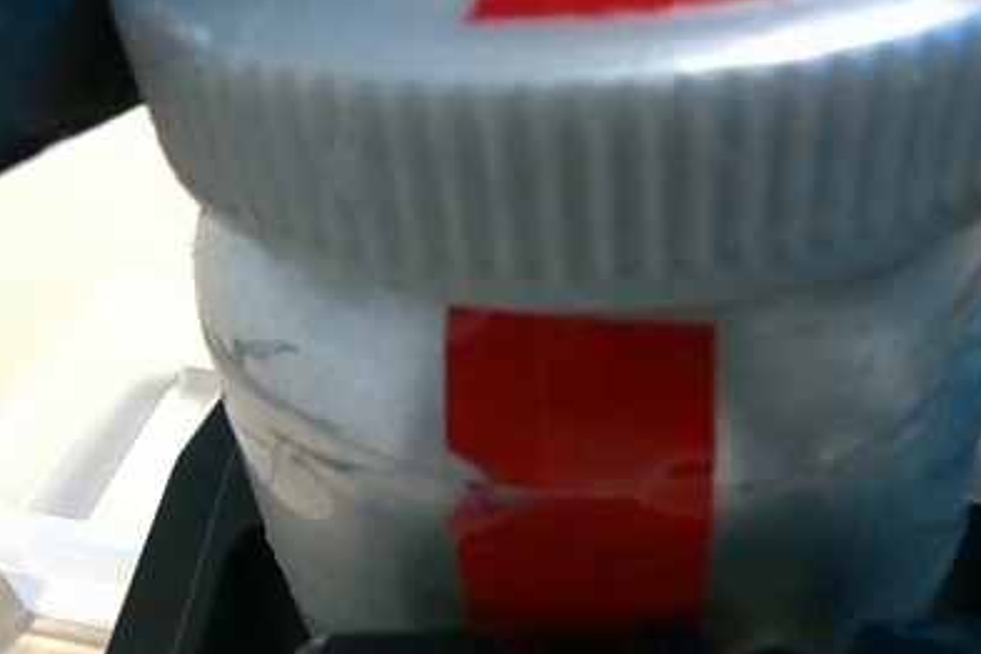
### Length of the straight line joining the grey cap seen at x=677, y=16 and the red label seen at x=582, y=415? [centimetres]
2.3

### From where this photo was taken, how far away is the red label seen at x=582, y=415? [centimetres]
5.8

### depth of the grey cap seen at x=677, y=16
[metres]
0.048

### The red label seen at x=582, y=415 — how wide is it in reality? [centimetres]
1.4

